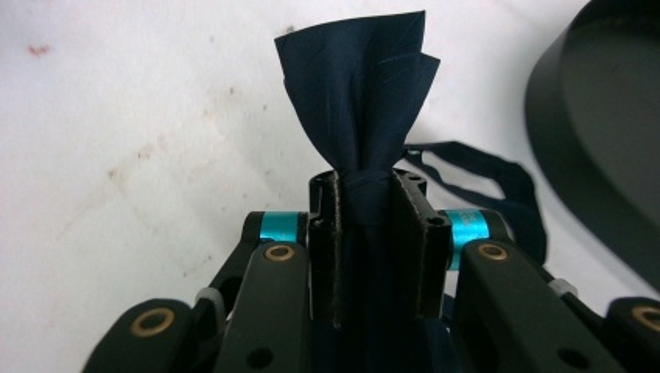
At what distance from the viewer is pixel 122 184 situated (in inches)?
6.26

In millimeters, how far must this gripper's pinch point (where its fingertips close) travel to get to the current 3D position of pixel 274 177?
61

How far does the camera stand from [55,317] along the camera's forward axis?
0.139m

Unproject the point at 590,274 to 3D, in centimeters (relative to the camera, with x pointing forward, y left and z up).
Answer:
(14.9, -11.6, -3.9)

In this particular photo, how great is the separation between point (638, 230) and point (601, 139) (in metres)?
0.062

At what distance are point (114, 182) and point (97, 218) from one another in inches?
0.71

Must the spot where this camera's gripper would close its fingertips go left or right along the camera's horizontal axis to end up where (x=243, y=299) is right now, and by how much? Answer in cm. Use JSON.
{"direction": "left", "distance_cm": 2.4}

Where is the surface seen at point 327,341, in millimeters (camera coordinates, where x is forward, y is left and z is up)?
(95, 0, -43)

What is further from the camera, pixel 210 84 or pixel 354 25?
pixel 210 84

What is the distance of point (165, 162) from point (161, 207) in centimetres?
2.3

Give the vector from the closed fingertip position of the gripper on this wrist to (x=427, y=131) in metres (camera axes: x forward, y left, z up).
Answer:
(0.058, -0.041, 0.037)

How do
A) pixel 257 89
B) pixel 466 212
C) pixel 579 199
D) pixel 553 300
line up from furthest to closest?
1. pixel 257 89
2. pixel 579 199
3. pixel 466 212
4. pixel 553 300

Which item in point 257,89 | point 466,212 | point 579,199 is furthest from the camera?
point 257,89

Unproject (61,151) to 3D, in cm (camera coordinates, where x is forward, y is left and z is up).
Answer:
(16.4, 13.1, 1.8)

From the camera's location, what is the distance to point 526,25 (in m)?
0.193

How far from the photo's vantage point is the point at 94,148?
0.541 ft

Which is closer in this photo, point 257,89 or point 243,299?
point 243,299

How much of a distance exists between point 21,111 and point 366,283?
0.195 m

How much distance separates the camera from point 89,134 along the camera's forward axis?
0.167m

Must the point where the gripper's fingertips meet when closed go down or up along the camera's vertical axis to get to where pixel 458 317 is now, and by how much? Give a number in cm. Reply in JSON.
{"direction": "down", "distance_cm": 2.1}

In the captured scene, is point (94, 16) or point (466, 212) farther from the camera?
point (94, 16)

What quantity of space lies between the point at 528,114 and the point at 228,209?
15.6 cm

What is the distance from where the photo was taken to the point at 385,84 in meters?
0.101

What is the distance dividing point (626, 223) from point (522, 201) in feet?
0.125

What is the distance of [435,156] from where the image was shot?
0.166m

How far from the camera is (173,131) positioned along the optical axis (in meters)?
0.169

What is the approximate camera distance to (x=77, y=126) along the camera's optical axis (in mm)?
169
